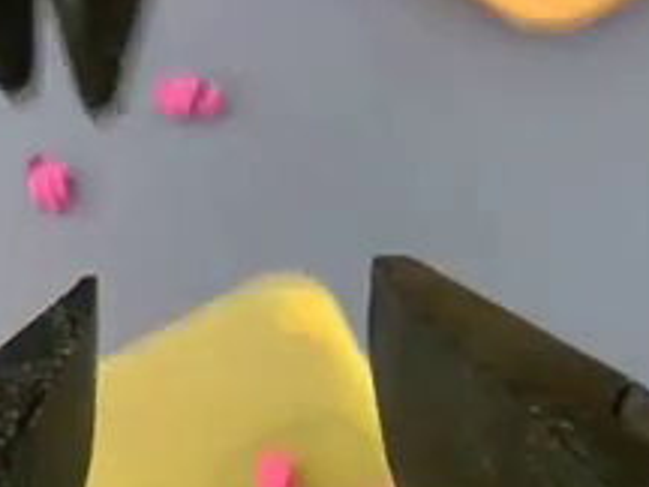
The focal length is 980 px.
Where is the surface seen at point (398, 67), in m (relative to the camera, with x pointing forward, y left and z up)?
(0.413, -0.029, 0.073)

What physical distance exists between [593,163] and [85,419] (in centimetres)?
29.5

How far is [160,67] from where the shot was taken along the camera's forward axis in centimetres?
46.0

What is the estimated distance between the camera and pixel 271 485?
31.0cm

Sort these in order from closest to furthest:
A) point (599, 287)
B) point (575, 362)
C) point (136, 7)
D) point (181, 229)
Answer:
point (575, 362) → point (136, 7) → point (599, 287) → point (181, 229)

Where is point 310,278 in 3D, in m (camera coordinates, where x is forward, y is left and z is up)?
(0.365, 0.006, -0.012)

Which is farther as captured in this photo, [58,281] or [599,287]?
[58,281]

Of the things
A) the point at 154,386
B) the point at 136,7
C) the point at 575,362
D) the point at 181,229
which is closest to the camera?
the point at 575,362

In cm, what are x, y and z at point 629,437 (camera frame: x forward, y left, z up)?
(7.3, -2.0, -1.3)

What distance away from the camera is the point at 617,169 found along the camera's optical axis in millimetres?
354

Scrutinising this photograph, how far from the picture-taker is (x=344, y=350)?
0.279 meters

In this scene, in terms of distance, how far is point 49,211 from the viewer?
0.425 meters

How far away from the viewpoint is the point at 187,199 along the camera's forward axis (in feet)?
1.327

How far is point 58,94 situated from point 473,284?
0.238m

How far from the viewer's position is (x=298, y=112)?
0.414 m

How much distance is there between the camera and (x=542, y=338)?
0.295 feet

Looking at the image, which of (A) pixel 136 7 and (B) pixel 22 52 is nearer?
(A) pixel 136 7

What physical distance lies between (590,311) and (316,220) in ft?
0.336

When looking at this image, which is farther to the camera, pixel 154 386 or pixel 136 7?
pixel 154 386

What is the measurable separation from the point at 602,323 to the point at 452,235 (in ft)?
0.192

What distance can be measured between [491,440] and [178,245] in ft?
1.043

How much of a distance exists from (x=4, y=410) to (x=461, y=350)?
0.038 metres

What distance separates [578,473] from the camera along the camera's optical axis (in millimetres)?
70
